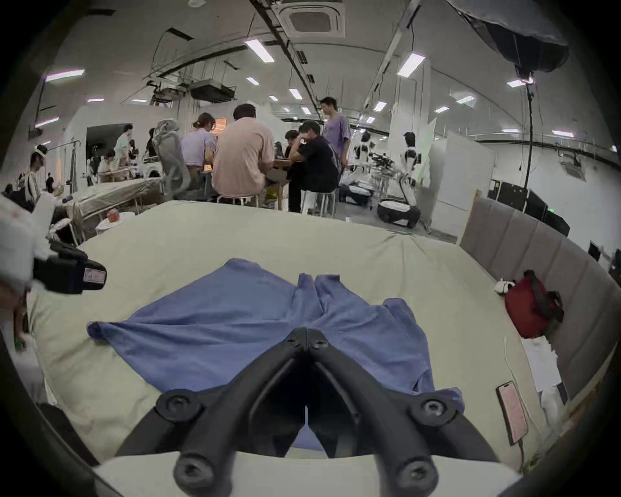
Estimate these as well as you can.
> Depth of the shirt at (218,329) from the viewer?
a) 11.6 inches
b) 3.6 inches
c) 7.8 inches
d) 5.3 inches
a) 11.6 inches
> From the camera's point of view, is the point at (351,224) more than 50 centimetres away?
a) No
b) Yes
b) Yes
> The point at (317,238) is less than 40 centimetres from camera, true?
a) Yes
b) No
b) No
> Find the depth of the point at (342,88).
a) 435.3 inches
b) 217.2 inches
b) 217.2 inches
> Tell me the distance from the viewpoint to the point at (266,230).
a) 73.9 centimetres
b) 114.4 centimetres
a) 73.9 centimetres
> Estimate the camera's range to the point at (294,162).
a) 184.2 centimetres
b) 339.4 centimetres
a) 184.2 centimetres
